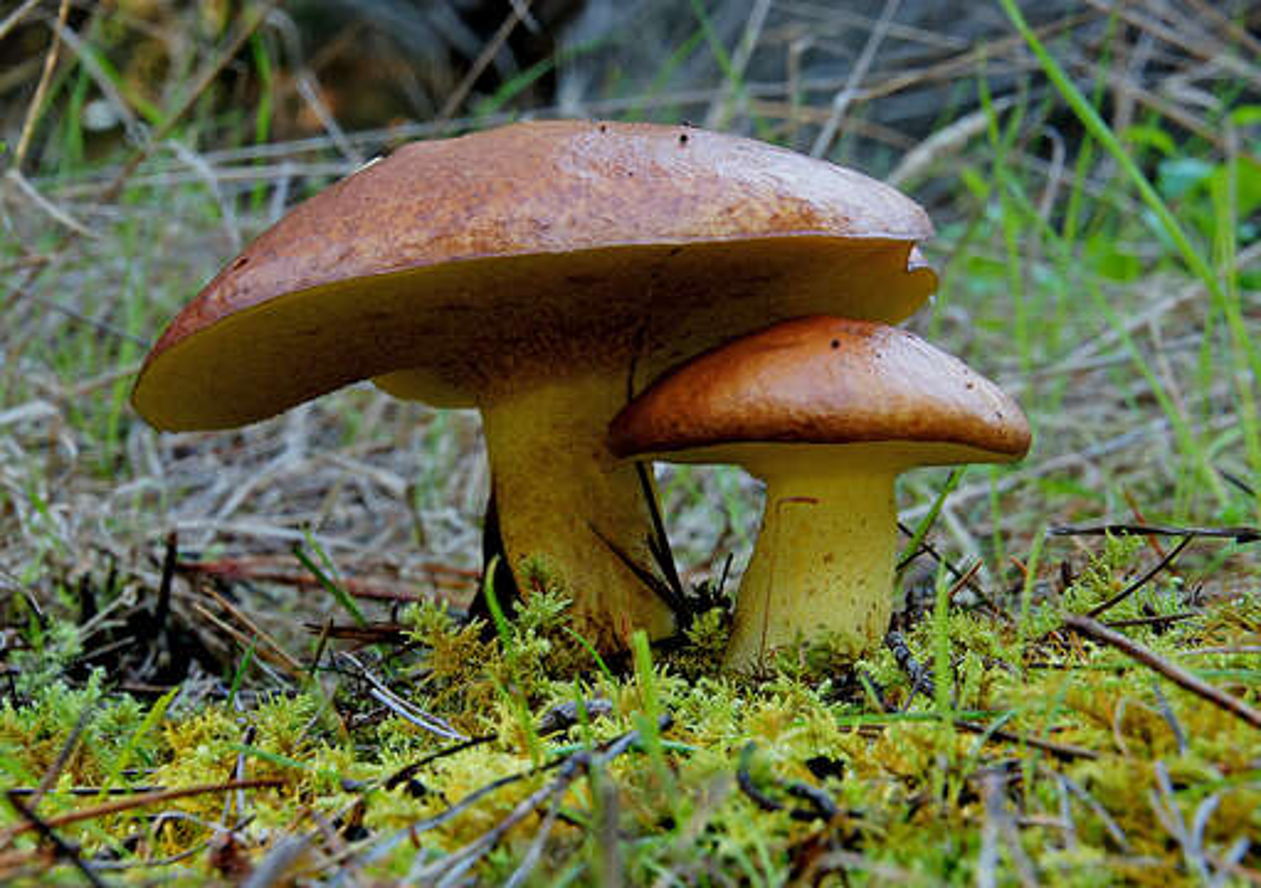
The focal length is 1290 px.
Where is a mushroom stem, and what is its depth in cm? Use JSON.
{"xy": [573, 504], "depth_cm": 21.2}
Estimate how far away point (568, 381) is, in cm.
21.3
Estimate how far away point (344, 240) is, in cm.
16.9
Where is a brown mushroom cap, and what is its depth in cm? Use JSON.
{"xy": [534, 270], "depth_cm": 17.8}
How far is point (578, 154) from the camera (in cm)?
17.6
